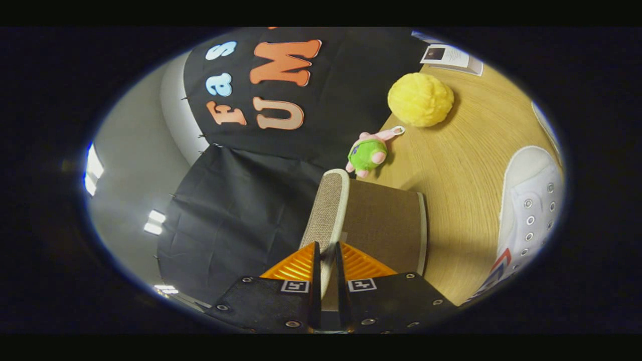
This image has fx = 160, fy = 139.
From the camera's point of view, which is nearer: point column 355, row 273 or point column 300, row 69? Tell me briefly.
Closer: point column 355, row 273
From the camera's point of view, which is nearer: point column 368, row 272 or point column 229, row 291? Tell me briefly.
Closer: point column 229, row 291
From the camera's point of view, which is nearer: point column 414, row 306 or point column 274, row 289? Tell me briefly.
Closer: point column 414, row 306
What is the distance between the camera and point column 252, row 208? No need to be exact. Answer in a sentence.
The depth is 83 cm.
